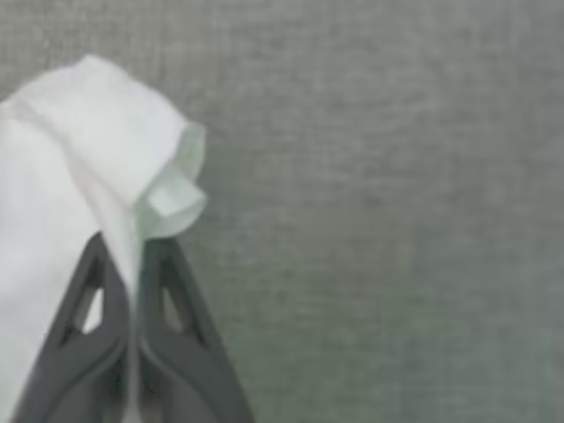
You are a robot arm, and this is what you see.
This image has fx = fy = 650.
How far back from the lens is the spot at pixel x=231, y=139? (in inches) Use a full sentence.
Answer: Looking through the camera, the spot at pixel x=231, y=139 is about 5.5 inches away.
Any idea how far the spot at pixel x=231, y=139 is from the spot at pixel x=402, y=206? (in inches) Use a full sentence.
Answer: A string stretched from the spot at pixel x=231, y=139 to the spot at pixel x=402, y=206 would measure 1.5 inches.
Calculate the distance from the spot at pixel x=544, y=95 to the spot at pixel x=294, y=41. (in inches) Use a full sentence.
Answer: The spot at pixel x=544, y=95 and the spot at pixel x=294, y=41 are 2.1 inches apart.
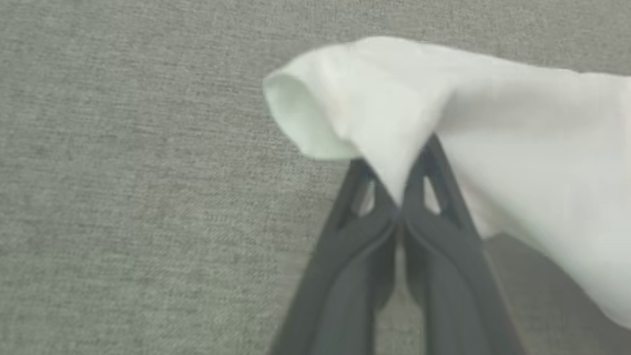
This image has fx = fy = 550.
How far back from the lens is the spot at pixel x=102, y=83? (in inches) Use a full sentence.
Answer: Looking through the camera, the spot at pixel x=102, y=83 is about 7.6 inches away.
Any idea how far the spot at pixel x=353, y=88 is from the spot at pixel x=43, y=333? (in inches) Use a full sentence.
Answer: A string stretched from the spot at pixel x=353, y=88 to the spot at pixel x=43, y=333 would measure 4.4 inches.
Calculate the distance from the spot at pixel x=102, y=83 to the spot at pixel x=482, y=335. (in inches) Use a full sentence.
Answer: The spot at pixel x=102, y=83 and the spot at pixel x=482, y=335 are 6.5 inches apart.
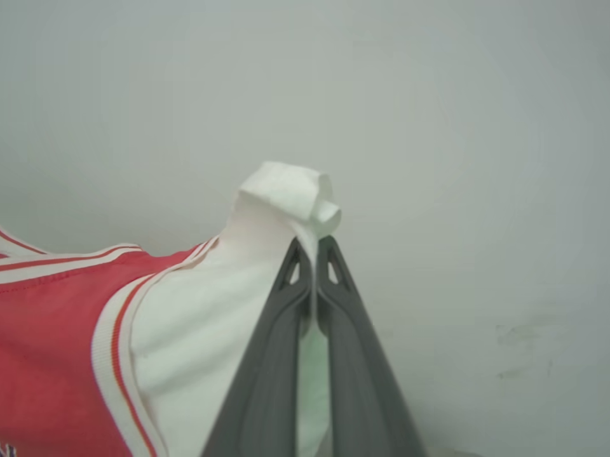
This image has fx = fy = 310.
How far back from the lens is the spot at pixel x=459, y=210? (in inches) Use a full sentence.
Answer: Looking through the camera, the spot at pixel x=459, y=210 is about 14.7 inches away.
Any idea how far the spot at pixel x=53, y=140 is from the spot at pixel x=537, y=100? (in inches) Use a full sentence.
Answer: A string stretched from the spot at pixel x=53, y=140 to the spot at pixel x=537, y=100 would measure 21.6 inches.
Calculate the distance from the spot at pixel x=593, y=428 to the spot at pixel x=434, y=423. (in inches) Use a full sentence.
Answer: The spot at pixel x=593, y=428 and the spot at pixel x=434, y=423 are 9.4 inches apart.
